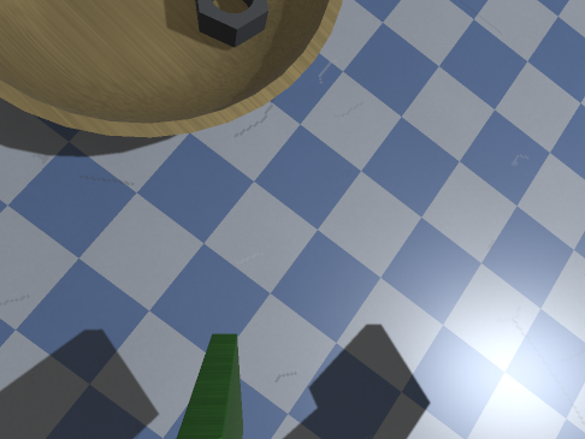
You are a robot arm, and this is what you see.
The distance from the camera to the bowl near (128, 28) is 13.9 cm.
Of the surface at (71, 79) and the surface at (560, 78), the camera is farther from the surface at (560, 78).
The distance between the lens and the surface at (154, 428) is 12.3 cm.
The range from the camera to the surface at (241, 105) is 11.9 cm.
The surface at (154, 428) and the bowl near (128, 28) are 9.4 cm apart.
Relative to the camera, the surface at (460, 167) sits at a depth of 15.0 cm.
